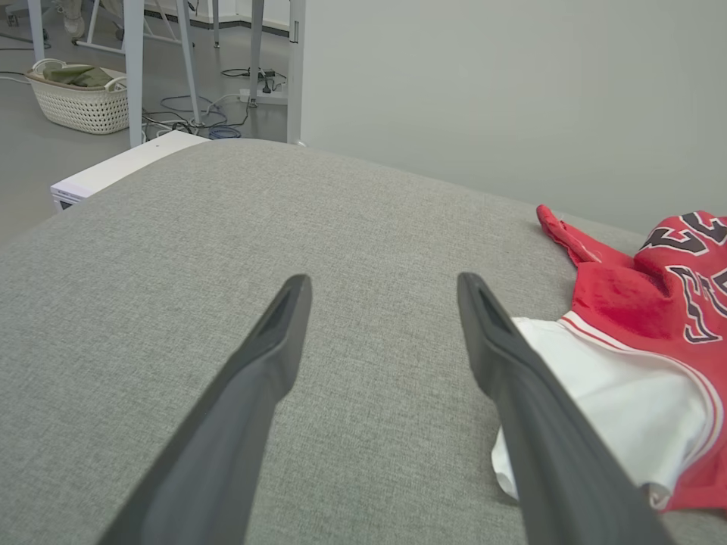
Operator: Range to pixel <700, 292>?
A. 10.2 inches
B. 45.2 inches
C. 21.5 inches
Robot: A
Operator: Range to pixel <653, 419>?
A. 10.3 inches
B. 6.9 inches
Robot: B
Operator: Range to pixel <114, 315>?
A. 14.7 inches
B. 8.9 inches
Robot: B
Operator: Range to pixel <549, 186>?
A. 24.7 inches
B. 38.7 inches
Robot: A
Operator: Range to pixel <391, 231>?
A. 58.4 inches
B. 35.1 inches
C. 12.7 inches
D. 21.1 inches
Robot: C
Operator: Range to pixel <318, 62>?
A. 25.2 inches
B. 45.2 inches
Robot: A
